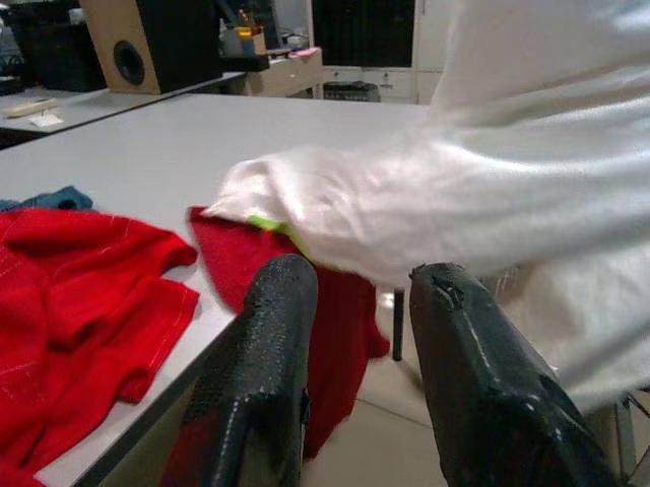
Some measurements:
Input: How far from the camera would you say the spot at pixel 196,341 is, in cm? Tell me briefly.
Output: Approximately 30.9 cm.
Input: how far is the spot at pixel 289,257 from the spot at pixel 236,266 in real life
Use cm. Tell me briefly.
Output: Roughly 28.3 cm in a straight line.
Input: Depth of the spot at pixel 171,353 from the viewer, in cm? Tell me briefly.
Output: Close to 29.8 cm.
Input: camera to the spot at pixel 236,266 distance pls
Use cm. Tell me briefly.
Output: Approximately 36.6 cm.
Input: camera to the spot at pixel 289,257 distance pls
Use cm. Tell me briefly.
Output: 9.4 cm.
